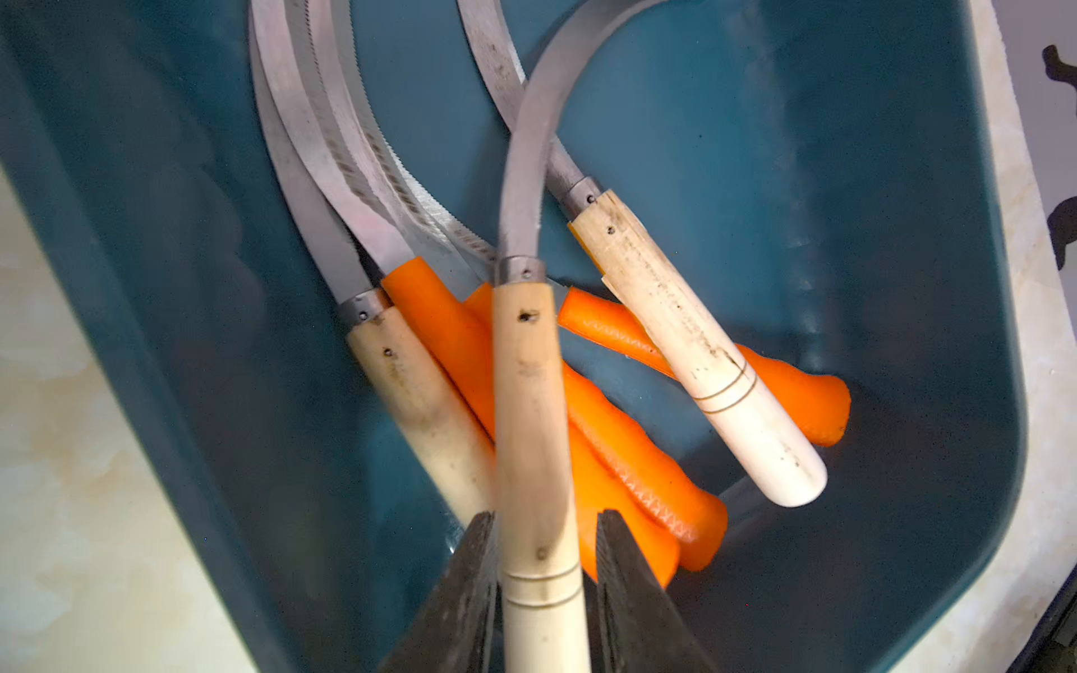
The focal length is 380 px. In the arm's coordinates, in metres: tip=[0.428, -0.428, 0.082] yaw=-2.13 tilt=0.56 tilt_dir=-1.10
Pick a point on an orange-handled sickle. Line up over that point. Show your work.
Orange-handled sickle: at (454, 332)
Where the gripper would land: (543, 535)
Offset right in the image: about -0.019 m
Offset up in the image: about 0.048 m
Image right, in the arm's axes = (cos(yaw), sin(yaw)) = (cos(-2.13), sin(-2.13)) = (-0.531, -0.848)
Image up, in the arm's axes = (-sin(yaw), cos(yaw)) = (0.848, -0.531)
Move = offset right * image right + offset up * image up = -0.019 * (-0.531, -0.848) + 0.048 * (0.848, -0.531) = (0.051, -0.009) m
Target = tip + move = (0.428, -0.428) + (0.051, -0.009) = (0.479, -0.437) m
Length of the move = sqrt(0.051^2 + (-0.009)^2) = 0.052 m
Lined up before the move (within 0.02 m)? 0.052 >= 0.02, so no
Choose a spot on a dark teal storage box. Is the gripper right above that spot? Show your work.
Dark teal storage box: at (779, 127)
Where the gripper would land: (543, 535)
Offset right in the image: about 0.134 m
Offset up in the image: about 0.138 m
Image right, in the arm's axes = (cos(yaw), sin(yaw)) = (cos(-2.13), sin(-2.13)) = (-0.531, -0.848)
Image up, in the arm's axes = (-sin(yaw), cos(yaw)) = (0.848, -0.531)
Move = offset right * image right + offset up * image up = 0.134 * (-0.531, -0.848) + 0.138 * (0.848, -0.531) = (0.046, -0.187) m
Target = tip + move = (0.428, -0.428) + (0.046, -0.187) = (0.474, -0.615) m
Length of the move = sqrt(0.046^2 + (-0.187)^2) = 0.193 m
Lined up (within 0.02 m)? 0.193 >= 0.02, so no
